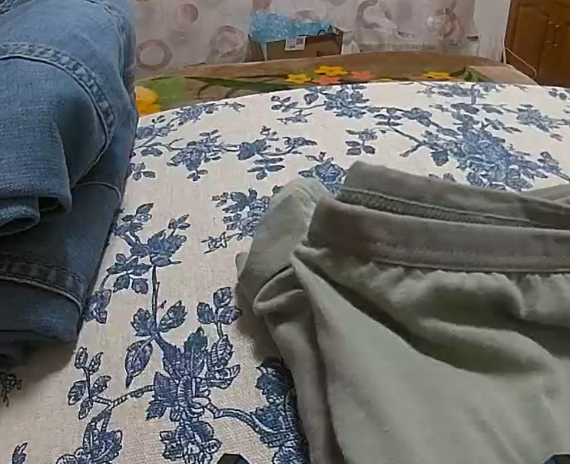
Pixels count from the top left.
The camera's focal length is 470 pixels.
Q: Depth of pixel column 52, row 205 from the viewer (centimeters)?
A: 15.4 cm.
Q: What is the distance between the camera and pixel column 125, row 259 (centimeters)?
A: Looks like 20.0 cm.
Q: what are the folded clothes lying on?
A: they're lying on a white cloth with a blue floral print.
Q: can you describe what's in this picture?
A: folded blue denim and a grayish-green garment with a gathered waistband sit on a white and blue floral cloth, with a patterned wall or curtain and a cardboard box in the background.
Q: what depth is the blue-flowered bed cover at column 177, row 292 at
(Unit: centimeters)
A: Estimated at 18.1 cm.
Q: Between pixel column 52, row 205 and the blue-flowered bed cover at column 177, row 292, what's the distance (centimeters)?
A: ~6.0 cm
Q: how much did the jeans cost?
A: can't tell from the photo
